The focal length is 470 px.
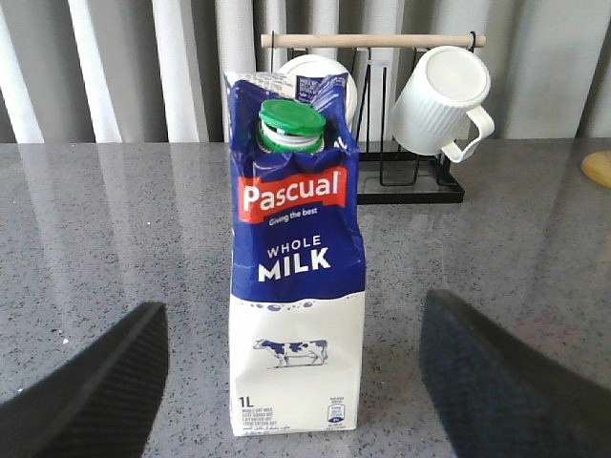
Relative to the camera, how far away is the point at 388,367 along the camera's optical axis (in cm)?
33.1

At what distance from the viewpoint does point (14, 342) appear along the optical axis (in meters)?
0.352

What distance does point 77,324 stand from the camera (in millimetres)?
367

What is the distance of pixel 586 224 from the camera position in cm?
51.6

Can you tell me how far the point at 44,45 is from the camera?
65.6 centimetres

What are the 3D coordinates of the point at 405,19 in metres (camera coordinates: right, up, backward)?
(0.138, 0.263, -0.657)

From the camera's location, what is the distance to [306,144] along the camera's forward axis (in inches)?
8.14

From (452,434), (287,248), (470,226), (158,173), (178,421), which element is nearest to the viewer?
(452,434)

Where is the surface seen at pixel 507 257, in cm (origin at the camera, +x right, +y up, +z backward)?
(19.4, -4.7, -45.4)

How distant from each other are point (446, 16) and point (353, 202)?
0.545 meters

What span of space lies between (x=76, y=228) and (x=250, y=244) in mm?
355

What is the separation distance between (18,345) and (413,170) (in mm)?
474

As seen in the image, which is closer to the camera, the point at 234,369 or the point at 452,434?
the point at 452,434

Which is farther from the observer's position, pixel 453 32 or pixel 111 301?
pixel 453 32

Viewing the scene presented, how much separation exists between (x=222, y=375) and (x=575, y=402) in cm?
28.8

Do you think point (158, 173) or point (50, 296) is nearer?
point (50, 296)

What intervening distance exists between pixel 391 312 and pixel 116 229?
29.6cm

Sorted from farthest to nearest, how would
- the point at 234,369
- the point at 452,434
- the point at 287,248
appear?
1. the point at 234,369
2. the point at 287,248
3. the point at 452,434

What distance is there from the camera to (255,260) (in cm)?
21.4

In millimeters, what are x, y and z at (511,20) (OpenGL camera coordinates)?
(291, 266, -670)

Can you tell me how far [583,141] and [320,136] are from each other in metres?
0.670

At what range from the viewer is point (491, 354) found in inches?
3.19

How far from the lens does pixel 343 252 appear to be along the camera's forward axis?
8.94 inches
